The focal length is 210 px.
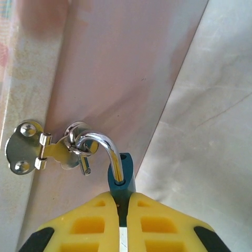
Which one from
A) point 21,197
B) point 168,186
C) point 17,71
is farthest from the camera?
point 168,186

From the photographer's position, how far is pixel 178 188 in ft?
0.380

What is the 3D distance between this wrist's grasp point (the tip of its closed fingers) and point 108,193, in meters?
0.010

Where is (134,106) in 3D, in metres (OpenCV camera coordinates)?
(0.004, -0.010, 0.104)

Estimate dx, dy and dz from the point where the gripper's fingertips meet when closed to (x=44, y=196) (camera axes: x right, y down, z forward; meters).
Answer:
(-0.037, -0.002, 0.002)

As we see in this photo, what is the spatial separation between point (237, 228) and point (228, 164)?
1.12 inches

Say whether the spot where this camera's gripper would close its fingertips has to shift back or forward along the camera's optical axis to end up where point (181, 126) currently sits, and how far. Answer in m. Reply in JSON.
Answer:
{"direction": "forward", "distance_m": 0.023}

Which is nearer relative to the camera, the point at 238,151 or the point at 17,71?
the point at 17,71

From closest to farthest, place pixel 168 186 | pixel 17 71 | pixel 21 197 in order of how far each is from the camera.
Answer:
1. pixel 17 71
2. pixel 21 197
3. pixel 168 186

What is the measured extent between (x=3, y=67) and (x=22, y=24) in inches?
0.63

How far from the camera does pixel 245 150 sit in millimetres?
92

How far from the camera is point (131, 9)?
0.080 m

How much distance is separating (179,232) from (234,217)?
1.87 inches

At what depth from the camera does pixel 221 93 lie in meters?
0.100

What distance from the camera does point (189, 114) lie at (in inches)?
4.42

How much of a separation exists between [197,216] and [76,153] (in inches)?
2.79

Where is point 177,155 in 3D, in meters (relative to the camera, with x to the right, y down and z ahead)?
(0.029, 0.017, 0.117)

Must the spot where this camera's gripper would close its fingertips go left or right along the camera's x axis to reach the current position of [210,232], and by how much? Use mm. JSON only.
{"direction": "right", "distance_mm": 26}

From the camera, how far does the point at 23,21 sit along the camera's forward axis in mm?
61

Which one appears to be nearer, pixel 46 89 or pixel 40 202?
pixel 46 89

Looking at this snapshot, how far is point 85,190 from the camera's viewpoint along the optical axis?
0.109 m

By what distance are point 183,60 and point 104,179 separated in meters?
0.080

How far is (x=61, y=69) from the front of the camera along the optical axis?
0.073 m

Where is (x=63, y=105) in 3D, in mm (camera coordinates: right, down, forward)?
(-25, -8, 80)

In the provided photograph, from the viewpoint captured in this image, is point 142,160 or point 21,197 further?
point 142,160

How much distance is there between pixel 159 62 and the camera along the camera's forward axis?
101 millimetres
